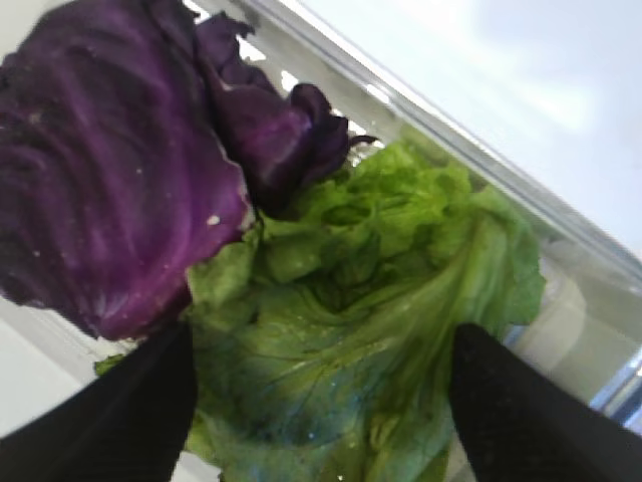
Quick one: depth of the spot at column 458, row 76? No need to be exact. 15 cm
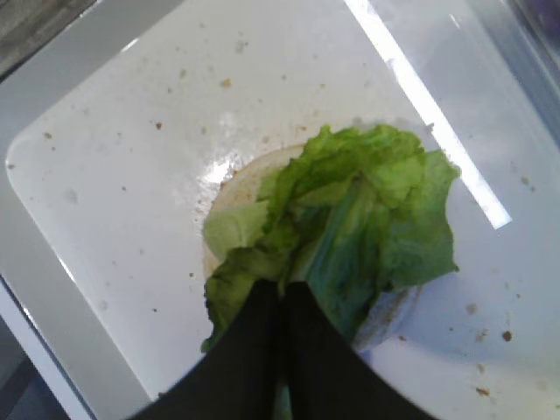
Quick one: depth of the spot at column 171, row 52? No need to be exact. 18 cm
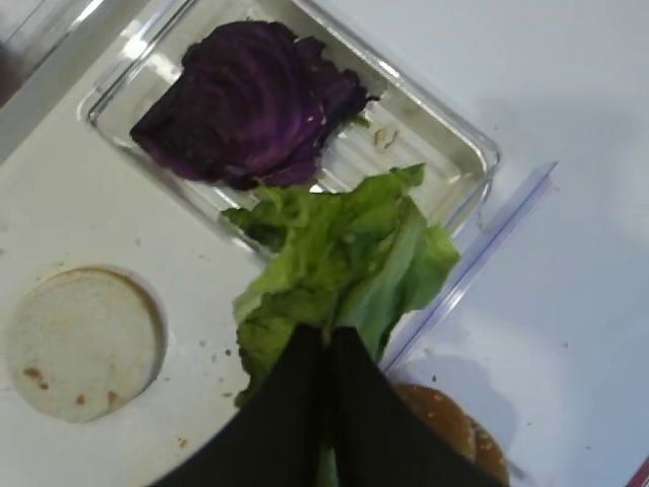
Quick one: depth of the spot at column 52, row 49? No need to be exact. 32 cm
